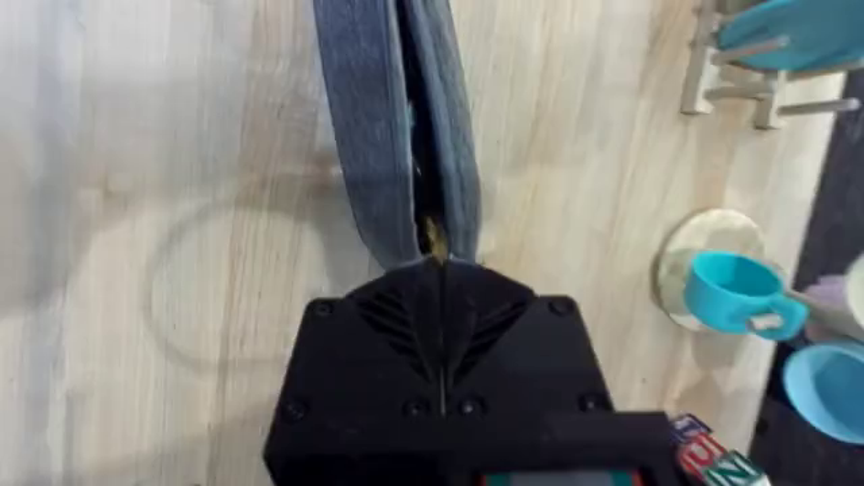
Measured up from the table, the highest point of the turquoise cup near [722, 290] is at 105 mm.
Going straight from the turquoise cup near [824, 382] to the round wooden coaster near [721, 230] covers 128 mm.
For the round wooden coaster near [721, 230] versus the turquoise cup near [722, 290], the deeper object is the round wooden coaster.
